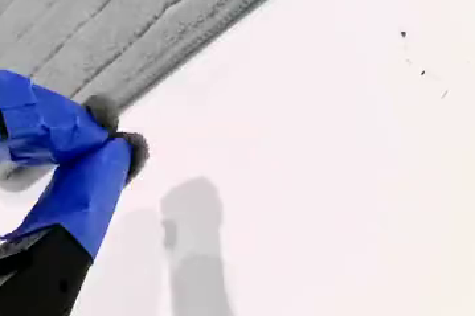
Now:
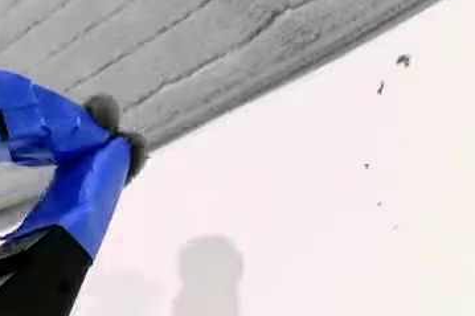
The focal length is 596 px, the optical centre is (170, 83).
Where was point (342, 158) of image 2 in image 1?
[372, 44]
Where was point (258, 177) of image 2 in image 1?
[279, 85]
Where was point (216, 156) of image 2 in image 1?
[231, 71]
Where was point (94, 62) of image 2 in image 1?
out of view
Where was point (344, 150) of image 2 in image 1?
[374, 35]
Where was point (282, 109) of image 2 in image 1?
[298, 5]
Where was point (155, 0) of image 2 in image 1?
out of view
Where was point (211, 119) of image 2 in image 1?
[221, 33]
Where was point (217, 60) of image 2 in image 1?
out of view
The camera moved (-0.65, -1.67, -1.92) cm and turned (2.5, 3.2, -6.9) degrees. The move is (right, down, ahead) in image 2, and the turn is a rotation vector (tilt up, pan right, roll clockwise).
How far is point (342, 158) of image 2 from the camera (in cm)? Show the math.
In image 1: (372, 44)
Lens distortion: small
Corrected for the turn = (372, 44) rotated by (-2.5, -3.2, 6.9) degrees = (337, 93)
Disparity in y = 93 - 158 = -65 px
Pixels from centre = 93 - 83 = 10 px
Depth = (focal length × move down - pixels from centre × move ahead) / disparity = (596 × (-1.67) - 10 × (-1.92)) / (-65) = (-995.32 - (-19.2)) / (-65) = -976.12 / (-65) = 15.0 cm
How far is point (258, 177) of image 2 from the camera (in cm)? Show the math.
In image 1: (279, 85)
Lens distortion: small
Corrected for the turn = (279, 85) rotated by (-2.5, -3.2, 6.9) degrees = (243, 122)
Disparity in y = 122 - 177 = -55 px
Pixels from centre = 122 - 83 = 39 px
Depth = (focal length × move down - pixels from centre × move ahead) / disparity = (596 × (-1.67) - 39 × (-1.92)) / (-55) = (-995.32 - (-74.88)) / (-55) = -920.44 / (-55) = 16.7 cm
